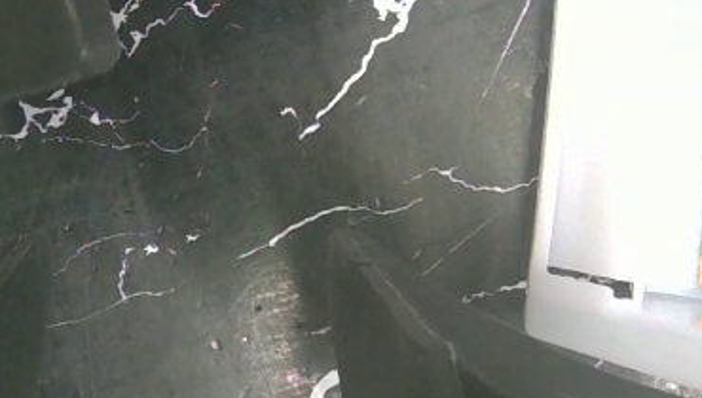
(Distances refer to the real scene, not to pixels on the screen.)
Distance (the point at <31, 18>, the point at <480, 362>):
10.3 centimeters
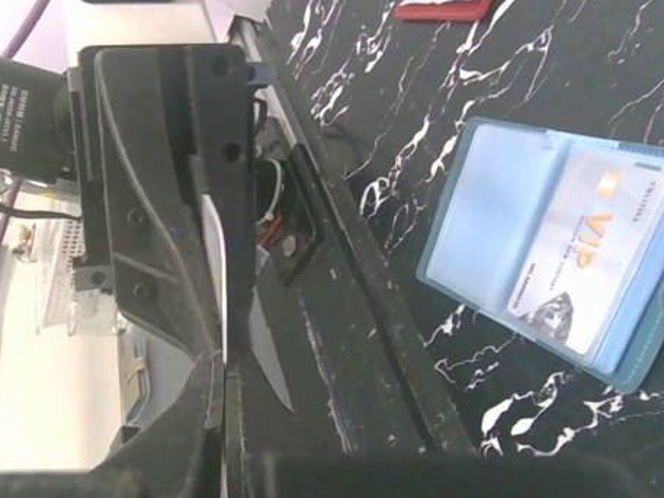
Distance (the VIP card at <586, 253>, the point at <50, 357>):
264.4 centimeters
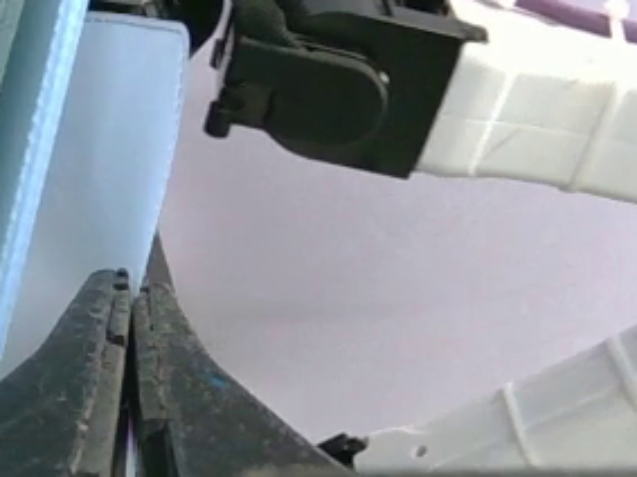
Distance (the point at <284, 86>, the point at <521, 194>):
48.5 centimeters
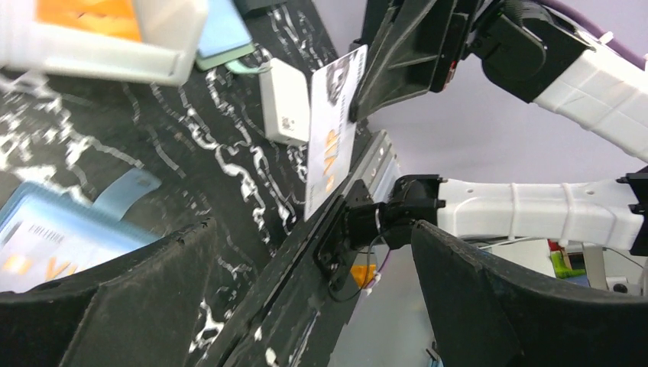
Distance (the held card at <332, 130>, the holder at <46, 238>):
18.8 centimeters
